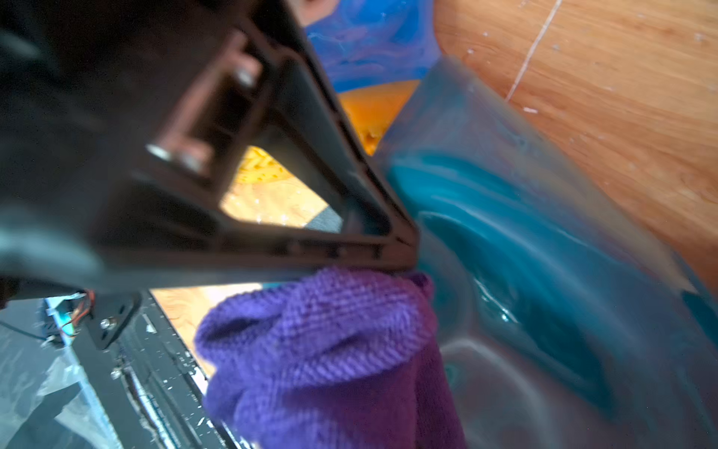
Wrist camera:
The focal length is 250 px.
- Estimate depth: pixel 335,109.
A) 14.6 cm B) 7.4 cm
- B)
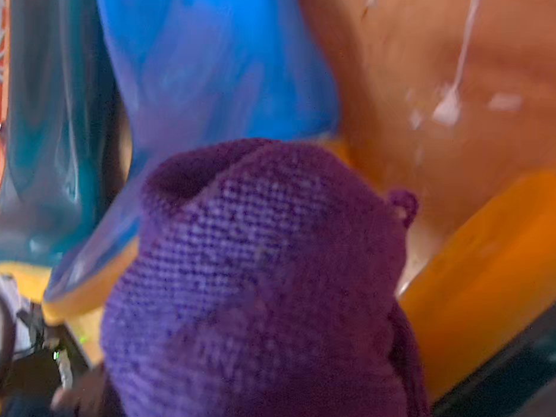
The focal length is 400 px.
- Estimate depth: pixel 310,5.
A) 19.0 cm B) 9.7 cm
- A)
